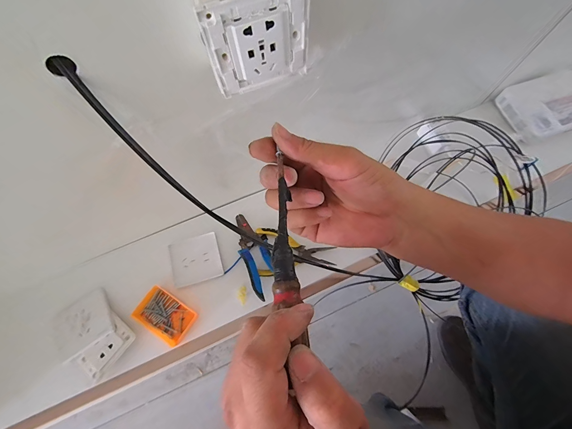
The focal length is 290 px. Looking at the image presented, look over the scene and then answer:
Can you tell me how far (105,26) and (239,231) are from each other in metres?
0.25

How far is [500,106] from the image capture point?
0.62m

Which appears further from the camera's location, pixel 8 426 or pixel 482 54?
pixel 482 54

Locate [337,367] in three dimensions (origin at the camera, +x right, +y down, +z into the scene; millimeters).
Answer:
(114, 340, 644)

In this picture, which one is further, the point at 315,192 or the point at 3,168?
the point at 3,168

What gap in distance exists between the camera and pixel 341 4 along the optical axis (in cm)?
28.7

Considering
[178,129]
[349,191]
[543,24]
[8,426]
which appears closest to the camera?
[349,191]

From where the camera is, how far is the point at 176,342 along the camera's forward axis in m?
0.49

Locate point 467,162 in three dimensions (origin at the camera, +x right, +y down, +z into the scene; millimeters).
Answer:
(342, -98, 546)

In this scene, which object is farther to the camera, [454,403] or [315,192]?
[454,403]

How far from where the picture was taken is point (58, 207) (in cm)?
65.7

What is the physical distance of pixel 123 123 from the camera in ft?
0.93

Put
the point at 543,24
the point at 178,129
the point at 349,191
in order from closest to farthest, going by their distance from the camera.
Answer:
the point at 349,191 < the point at 178,129 < the point at 543,24

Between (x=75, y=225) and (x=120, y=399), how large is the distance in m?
0.40

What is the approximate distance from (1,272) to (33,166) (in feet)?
0.77

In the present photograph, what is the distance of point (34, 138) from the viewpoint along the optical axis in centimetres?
65.1

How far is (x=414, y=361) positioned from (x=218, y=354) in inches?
17.40

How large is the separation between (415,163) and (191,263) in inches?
19.17

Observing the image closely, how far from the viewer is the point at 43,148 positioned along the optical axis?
659mm

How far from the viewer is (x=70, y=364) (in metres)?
0.45

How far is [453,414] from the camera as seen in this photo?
1.973 feet

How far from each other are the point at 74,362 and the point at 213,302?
224 mm

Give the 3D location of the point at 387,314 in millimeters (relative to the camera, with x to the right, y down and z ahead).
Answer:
(241, 238, 690)
